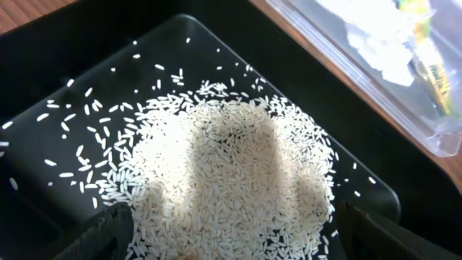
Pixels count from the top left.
- fingertip plane to the shallow black tray near (x=53, y=49): 64mm
- shift to point the gripper at the shallow black tray near (x=53, y=49): left by 98mm, up by 56mm
